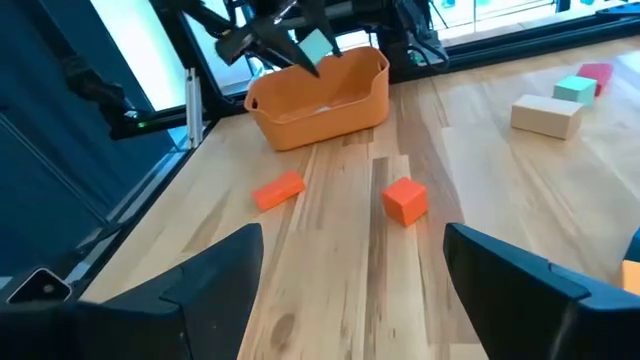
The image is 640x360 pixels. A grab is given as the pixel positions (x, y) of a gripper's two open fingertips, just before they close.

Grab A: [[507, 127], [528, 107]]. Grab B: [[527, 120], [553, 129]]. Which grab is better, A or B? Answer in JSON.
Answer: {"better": "A", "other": "too_narrow"}

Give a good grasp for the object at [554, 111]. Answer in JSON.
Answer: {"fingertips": [[505, 118], [588, 123]]}

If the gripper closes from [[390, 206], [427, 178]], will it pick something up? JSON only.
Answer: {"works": false, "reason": "finger_hits_object"}

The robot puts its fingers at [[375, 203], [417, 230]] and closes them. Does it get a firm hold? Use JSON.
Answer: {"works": true}

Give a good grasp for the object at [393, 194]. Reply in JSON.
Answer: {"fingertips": [[381, 227], [430, 190]]}

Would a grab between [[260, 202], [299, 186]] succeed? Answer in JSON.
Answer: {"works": false, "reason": "too_narrow"}

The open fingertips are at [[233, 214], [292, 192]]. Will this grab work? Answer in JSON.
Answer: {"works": false, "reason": "finger_hits_object"}

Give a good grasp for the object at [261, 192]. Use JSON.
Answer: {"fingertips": [[247, 209], [309, 177]]}

